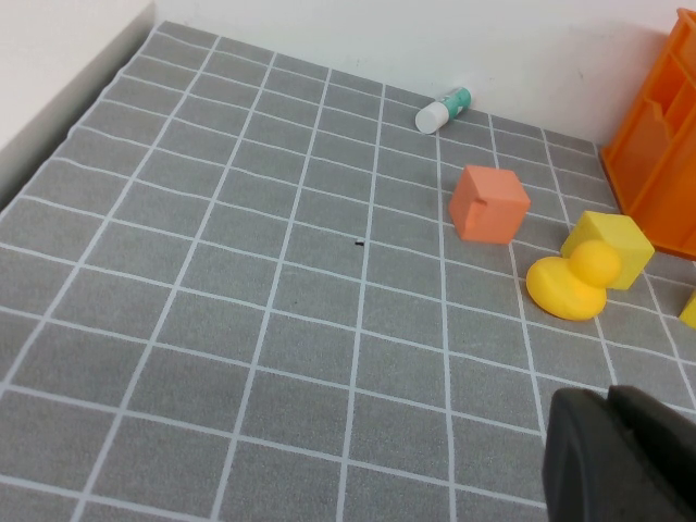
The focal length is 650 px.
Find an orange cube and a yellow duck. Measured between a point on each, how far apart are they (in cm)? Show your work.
Orange cube: at (489, 206), depth ≈ 43.2 cm
Yellow duck: at (567, 287), depth ≈ 40.0 cm
Offset in the image plane ≈ 6.6 cm
Depth offset = 43.2 - 40.0 = 3.2 cm
Distance = √(offset in the image plane² + depth offset²) = √(6.6² + 3.2²) = 7.3 cm
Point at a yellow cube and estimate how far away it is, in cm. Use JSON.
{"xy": [614, 228], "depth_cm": 41.5}
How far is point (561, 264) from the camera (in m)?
0.412
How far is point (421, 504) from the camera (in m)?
0.289
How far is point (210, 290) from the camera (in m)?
0.357
